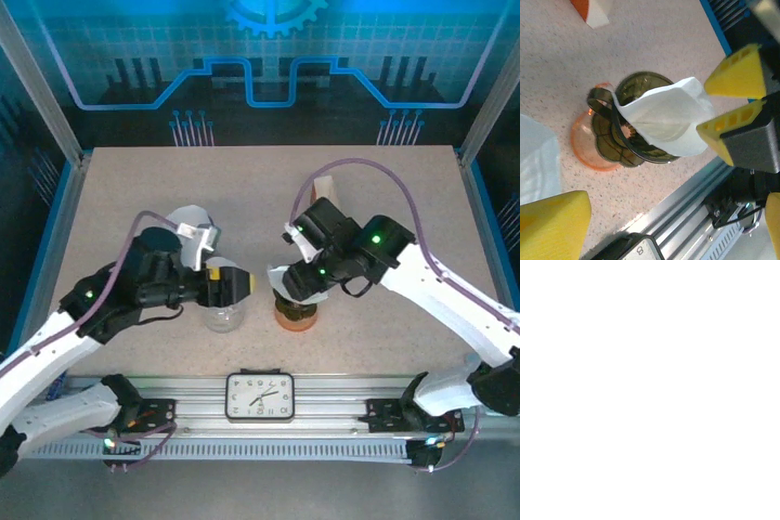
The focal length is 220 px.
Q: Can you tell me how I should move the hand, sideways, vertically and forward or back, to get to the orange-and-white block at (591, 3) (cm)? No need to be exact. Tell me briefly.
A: Travel 15 cm to the left, 8 cm up and 36 cm forward.
